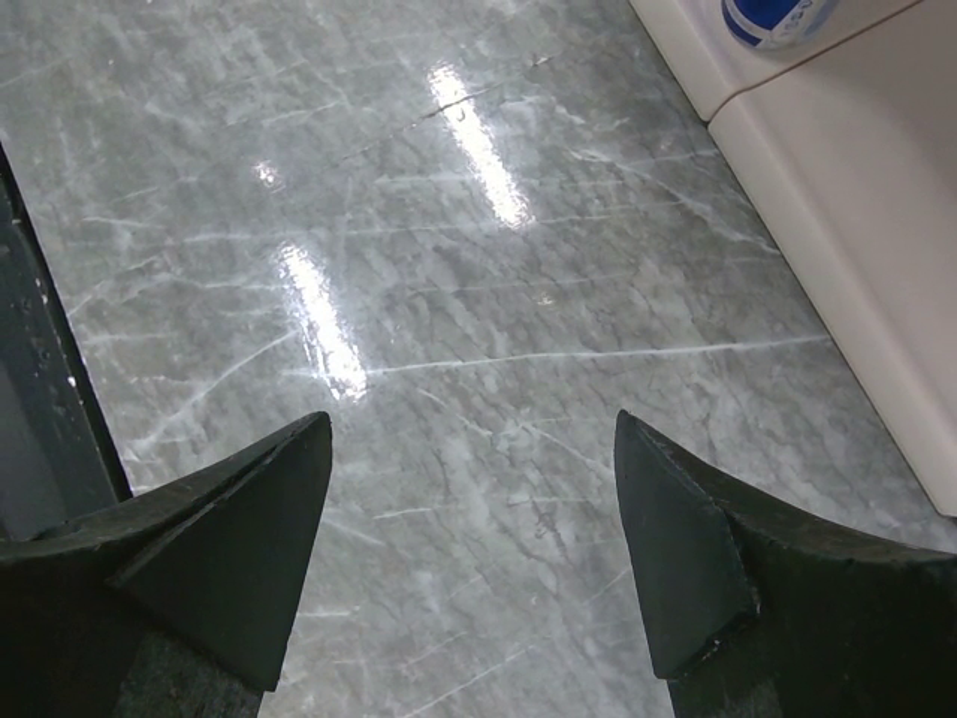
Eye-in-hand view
Q: How far apart are the jaw tips and the bottle at x=763, y=23?
A: around 0.255 metres
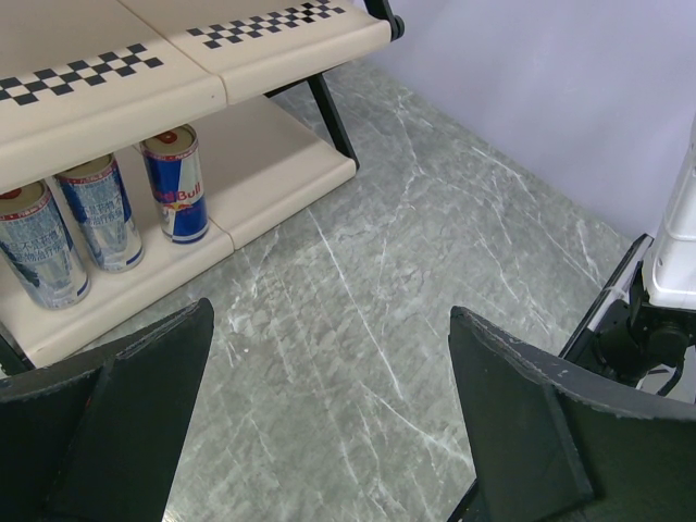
Q: How far apart are the jaw tips and the checkered strip at x=61, y=81?
A: around 0.305 metres
